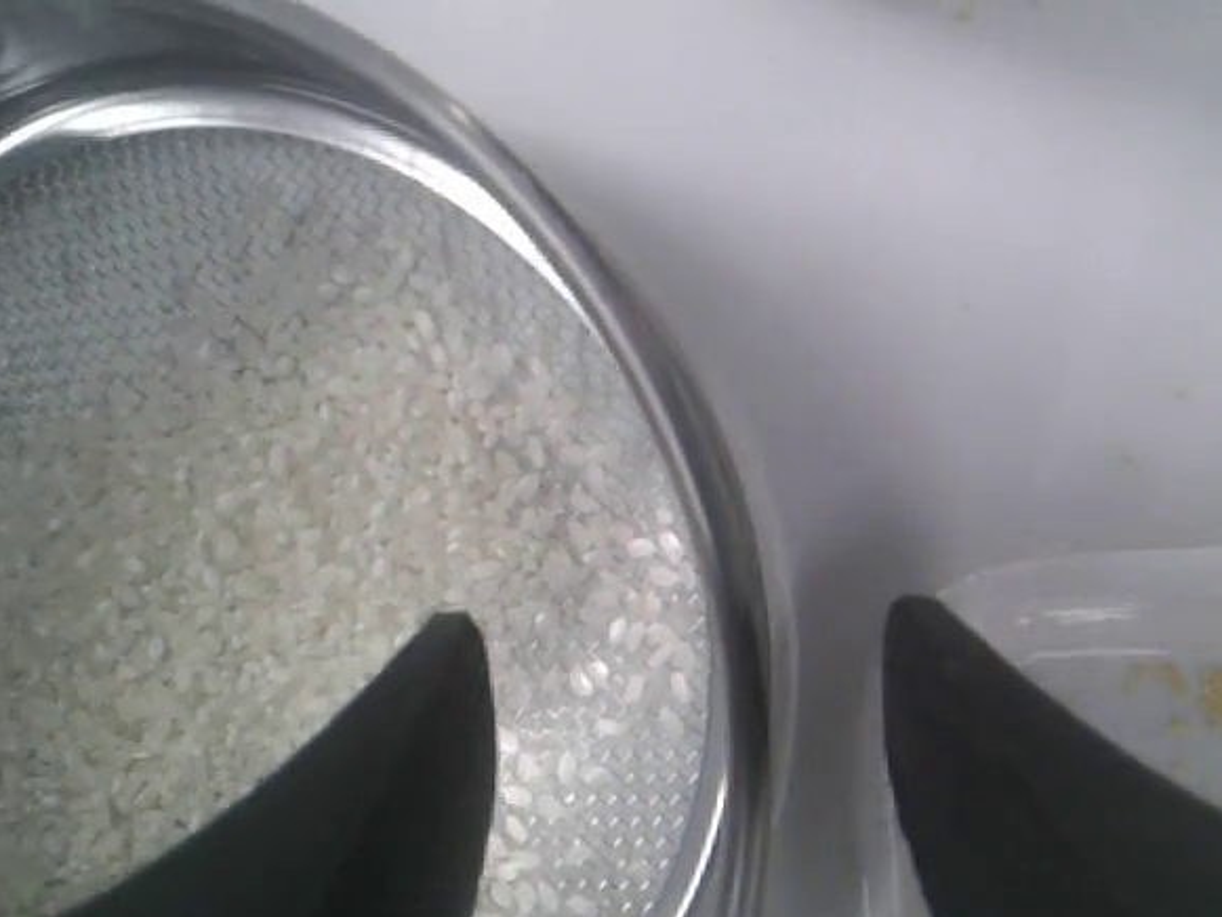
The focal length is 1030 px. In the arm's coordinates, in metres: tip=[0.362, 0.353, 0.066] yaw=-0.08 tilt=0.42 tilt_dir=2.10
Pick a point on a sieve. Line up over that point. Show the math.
Sieve: at (327, 390)
Going straight down, the gripper lands at: (730, 681)
Error right in the image ≈ -0.069 m
Error up in the image ≈ 0.044 m
Image right, in the arm's axes = (cos(yaw), sin(yaw)) = (cos(-0.08), sin(-0.08)) = (0.997, -0.080)
Image up, in the arm's axes = (-sin(yaw), cos(yaw)) = (0.080, 0.997)
Move = error right × image right + error up × image up = -0.069 × (0.997, -0.080) + 0.044 × (0.080, 0.997) = (-0.065, 0.049) m
Goal = tip + move = (0.362, 0.353) + (-0.065, 0.049) = (0.297, 0.402) m
Length of the move = √((-0.065)² + 0.049²) = 0.081 m
Lined up already (within 0.02 m)? 0.081 ≥ 0.02, so no
